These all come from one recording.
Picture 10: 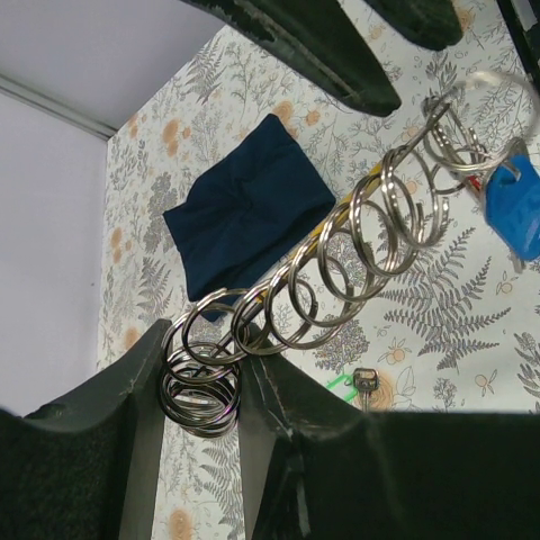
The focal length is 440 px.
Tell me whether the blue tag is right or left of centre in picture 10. Right
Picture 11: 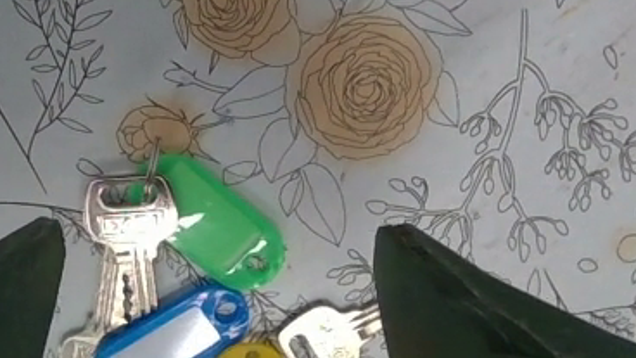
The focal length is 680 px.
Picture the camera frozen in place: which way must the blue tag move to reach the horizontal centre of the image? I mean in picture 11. Right
